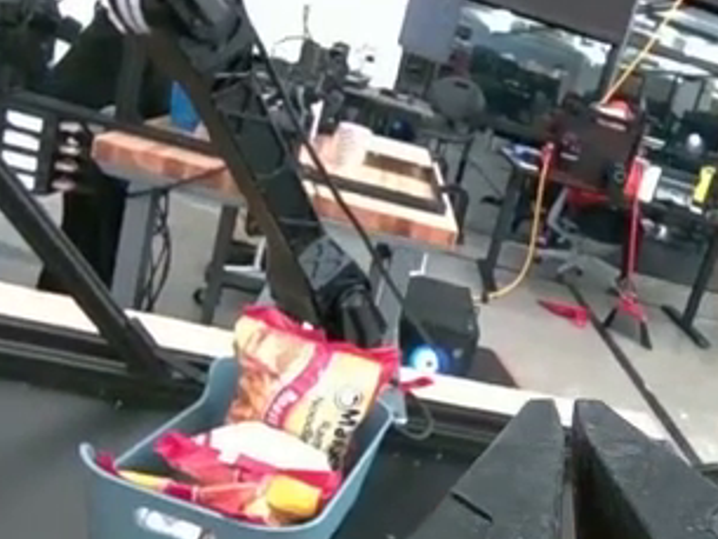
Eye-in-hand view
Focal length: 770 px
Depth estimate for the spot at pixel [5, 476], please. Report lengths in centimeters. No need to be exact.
Estimated at 55 cm.
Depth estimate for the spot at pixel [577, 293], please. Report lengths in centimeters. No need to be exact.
Estimated at 467 cm.
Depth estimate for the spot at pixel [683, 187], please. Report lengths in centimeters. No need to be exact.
Estimated at 427 cm.
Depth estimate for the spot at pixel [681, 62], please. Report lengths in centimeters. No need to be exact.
Estimated at 406 cm.
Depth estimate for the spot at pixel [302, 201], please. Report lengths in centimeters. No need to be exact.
Estimated at 61 cm.
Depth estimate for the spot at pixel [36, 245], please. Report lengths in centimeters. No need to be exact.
Estimated at 66 cm.
